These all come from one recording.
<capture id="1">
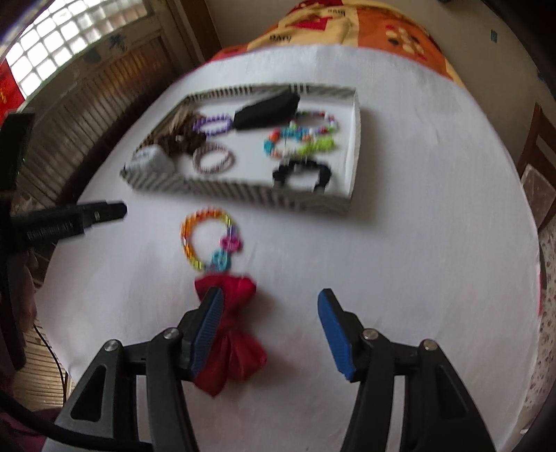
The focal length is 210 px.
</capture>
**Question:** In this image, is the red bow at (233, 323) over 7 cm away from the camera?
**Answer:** Yes

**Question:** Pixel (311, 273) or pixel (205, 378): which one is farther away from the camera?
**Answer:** pixel (311, 273)

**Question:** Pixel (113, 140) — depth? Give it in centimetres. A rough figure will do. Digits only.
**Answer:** 46

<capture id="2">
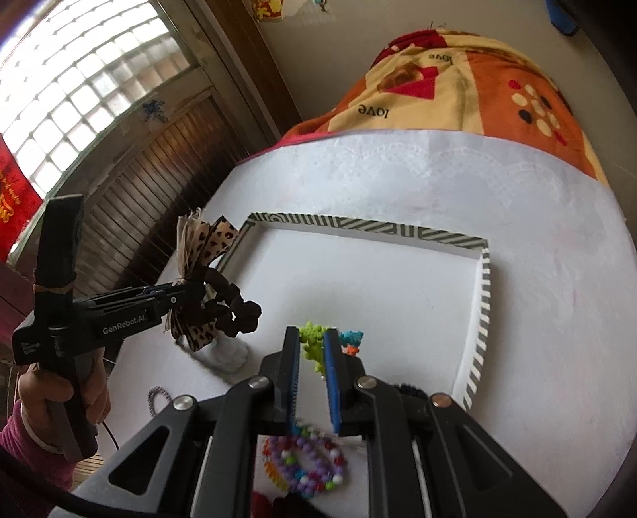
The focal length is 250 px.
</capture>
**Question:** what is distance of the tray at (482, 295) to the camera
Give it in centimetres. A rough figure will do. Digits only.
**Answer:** 20

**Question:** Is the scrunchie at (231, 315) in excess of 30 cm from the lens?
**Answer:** No

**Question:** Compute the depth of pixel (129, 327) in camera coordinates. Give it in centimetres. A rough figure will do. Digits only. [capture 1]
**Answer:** 19

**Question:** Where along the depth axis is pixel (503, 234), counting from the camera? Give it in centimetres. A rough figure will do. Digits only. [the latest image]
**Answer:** 23

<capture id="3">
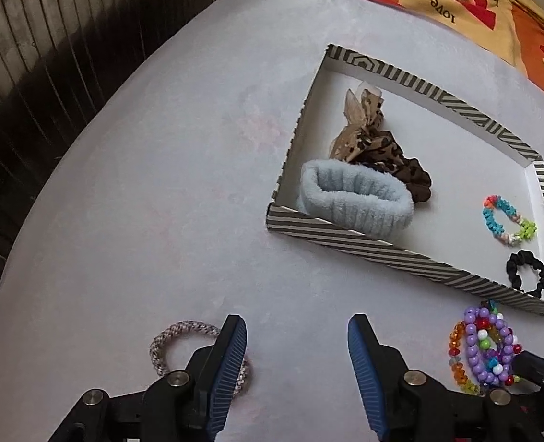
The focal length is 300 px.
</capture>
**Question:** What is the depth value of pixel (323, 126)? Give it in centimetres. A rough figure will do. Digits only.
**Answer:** 26

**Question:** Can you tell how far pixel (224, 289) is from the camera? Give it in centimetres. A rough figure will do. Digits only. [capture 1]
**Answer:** 17

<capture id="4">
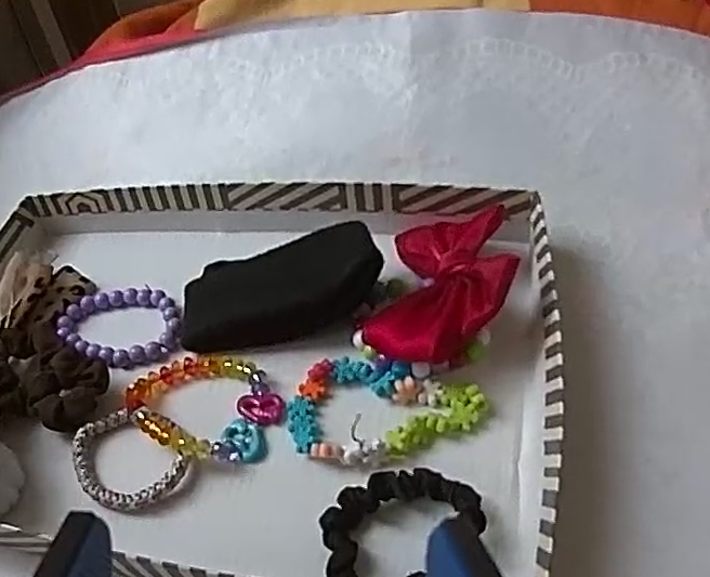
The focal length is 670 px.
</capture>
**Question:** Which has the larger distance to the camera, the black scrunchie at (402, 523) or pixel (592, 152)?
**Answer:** pixel (592, 152)

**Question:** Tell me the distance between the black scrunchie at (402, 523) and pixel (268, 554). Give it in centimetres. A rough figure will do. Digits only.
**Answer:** 6

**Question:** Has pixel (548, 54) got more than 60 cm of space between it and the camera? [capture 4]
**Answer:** No

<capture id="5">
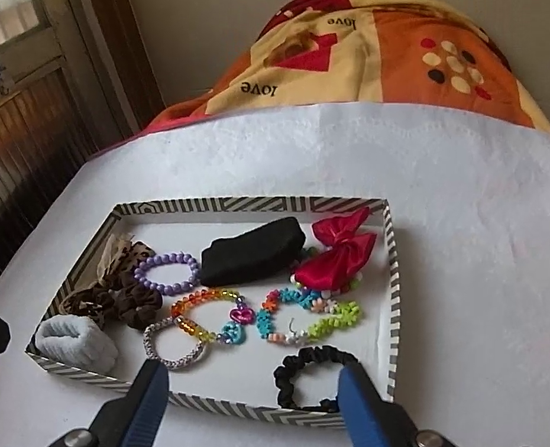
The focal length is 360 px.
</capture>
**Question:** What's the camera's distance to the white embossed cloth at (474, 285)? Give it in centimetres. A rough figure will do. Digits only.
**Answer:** 31

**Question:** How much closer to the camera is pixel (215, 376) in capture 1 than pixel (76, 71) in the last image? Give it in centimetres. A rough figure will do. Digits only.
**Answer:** 52

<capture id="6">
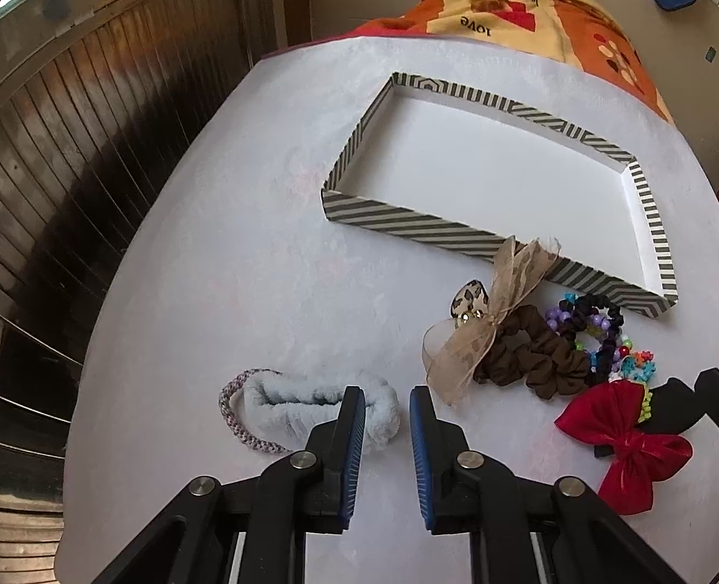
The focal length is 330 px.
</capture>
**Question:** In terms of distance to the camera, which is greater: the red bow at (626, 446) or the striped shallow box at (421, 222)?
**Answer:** striped shallow box

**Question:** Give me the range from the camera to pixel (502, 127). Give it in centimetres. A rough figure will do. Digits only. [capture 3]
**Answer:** 28

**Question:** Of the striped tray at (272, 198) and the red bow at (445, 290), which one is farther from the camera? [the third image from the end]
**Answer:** striped tray

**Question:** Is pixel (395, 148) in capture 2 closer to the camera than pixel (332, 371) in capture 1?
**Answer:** No

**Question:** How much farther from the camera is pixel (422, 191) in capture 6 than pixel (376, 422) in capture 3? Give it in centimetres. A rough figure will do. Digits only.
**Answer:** 22

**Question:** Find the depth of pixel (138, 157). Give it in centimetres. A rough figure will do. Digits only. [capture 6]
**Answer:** 36

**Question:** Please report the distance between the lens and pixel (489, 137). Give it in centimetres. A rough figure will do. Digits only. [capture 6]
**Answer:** 34

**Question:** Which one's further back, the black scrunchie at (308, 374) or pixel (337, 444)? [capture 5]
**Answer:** black scrunchie at (308, 374)

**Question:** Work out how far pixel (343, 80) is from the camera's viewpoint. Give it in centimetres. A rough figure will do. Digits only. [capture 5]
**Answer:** 49

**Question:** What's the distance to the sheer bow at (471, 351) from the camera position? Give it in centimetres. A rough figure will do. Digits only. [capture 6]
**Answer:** 19

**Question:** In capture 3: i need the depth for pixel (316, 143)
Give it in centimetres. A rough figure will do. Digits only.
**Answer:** 25

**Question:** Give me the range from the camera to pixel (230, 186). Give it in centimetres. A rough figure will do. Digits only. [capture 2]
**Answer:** 49

